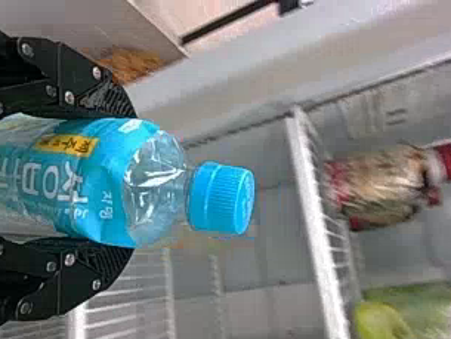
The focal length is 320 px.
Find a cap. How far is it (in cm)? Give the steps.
Position in the image: (212, 181)
Edge pixels: (216, 231), (225, 166)
Size in the image = sqrt((225 - 216)**2 + (231 - 166)**2) = 66 px
Physical size ~ 2.8 cm
Distance from the camera = focal length * physical size / size in the image = 320 * 2.8 / 66 = 13.6 cm
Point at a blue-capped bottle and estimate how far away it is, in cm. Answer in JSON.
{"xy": [92, 179], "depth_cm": 13.3}
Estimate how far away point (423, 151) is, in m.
0.31
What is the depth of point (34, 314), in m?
0.11
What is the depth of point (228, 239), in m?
0.51
